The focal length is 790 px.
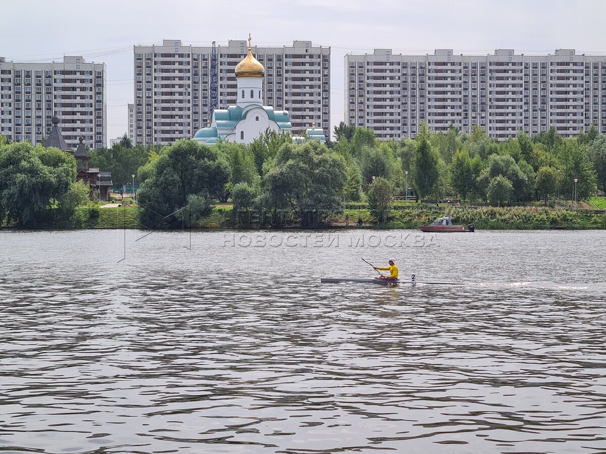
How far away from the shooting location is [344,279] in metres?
42.6

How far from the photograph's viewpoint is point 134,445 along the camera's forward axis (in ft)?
46.4

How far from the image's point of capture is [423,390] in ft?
59.2

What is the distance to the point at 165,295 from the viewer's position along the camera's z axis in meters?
37.2

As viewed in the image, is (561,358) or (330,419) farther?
(561,358)

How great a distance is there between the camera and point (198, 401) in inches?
674

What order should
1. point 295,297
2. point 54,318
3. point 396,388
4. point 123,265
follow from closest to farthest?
point 396,388
point 54,318
point 295,297
point 123,265

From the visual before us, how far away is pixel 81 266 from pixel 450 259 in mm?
27678

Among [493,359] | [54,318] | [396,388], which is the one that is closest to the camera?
[396,388]

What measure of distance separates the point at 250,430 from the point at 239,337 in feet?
33.2

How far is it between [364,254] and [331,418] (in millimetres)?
50781

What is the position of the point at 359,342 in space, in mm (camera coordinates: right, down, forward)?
(1747, 3564, 24156)

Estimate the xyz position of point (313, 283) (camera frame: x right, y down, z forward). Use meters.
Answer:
(0.60, 3.09, 43.06)

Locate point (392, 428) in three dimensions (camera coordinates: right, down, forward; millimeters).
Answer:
(1731, 3908, 15258)

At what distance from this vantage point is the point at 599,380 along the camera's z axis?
19.0 m

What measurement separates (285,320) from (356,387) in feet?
35.0

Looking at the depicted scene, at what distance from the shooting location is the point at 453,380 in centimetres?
1903

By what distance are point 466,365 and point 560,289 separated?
20.6m

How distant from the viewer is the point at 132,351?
2286cm

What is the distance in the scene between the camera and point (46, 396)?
691 inches

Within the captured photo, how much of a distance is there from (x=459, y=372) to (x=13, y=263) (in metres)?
43.1

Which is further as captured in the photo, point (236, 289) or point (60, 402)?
point (236, 289)

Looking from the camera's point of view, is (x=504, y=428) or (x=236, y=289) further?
(x=236, y=289)
